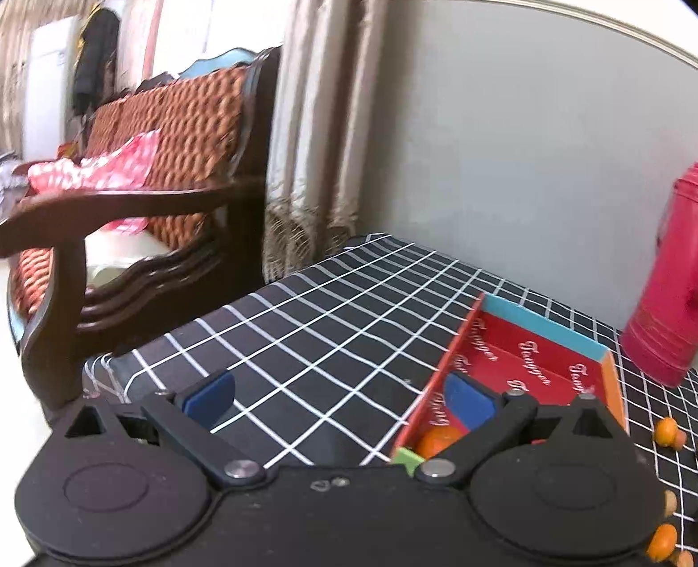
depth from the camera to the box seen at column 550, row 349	316 millimetres
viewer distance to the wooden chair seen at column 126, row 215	455 millimetres
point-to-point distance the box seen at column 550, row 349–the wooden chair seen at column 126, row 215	637 millimetres
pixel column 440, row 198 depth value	613 millimetres
